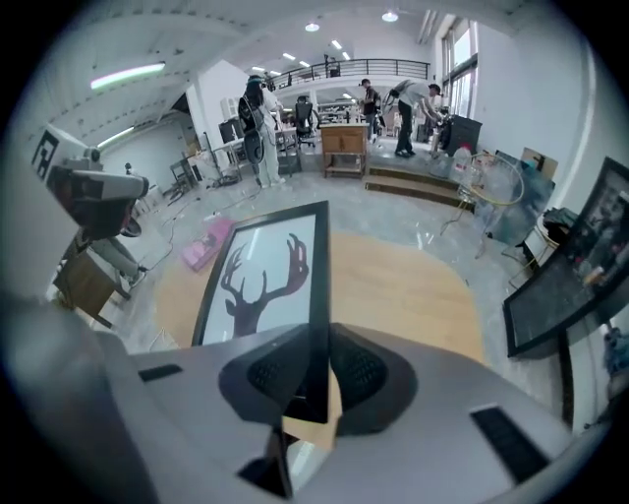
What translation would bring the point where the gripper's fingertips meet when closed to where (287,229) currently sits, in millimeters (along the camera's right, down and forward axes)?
(-28, -75, 49)

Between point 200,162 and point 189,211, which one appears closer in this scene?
point 189,211

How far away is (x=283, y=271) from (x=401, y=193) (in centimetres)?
197.3

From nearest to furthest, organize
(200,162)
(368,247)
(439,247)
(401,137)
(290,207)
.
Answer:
(368,247), (439,247), (290,207), (401,137), (200,162)

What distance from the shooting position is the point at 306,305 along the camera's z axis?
11.8 centimetres

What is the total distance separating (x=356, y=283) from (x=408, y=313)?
13.7 centimetres

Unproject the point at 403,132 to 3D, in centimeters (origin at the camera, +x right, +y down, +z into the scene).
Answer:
(136.6, -193.4, 185.9)

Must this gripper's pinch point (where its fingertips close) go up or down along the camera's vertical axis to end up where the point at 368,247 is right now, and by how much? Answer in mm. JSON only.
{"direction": "up", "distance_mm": 60}

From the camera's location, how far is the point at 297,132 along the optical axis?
2.730 metres

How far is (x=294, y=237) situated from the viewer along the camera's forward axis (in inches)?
5.86

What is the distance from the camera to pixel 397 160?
6.483 ft

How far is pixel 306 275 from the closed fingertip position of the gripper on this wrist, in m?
0.039

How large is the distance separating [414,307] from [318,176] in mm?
2408

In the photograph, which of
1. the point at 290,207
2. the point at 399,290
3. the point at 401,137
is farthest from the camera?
the point at 401,137

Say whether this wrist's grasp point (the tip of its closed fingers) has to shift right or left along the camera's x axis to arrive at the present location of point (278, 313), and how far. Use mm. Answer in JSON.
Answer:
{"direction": "left", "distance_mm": 29}

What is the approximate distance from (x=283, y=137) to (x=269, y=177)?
0.692 meters

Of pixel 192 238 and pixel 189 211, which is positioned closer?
pixel 192 238

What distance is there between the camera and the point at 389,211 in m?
1.411

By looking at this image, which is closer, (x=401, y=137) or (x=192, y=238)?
(x=192, y=238)

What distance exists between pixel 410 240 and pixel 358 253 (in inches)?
36.65

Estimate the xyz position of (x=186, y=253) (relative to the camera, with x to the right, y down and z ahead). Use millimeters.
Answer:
(-520, 14, 457)

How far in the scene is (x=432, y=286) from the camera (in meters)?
0.309

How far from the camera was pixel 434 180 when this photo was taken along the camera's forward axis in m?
1.615

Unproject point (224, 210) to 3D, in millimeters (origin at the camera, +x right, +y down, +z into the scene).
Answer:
(-1340, -556, 1821)

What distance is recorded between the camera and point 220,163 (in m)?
2.862

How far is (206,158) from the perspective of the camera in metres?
2.657

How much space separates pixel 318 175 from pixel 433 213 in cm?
179.5
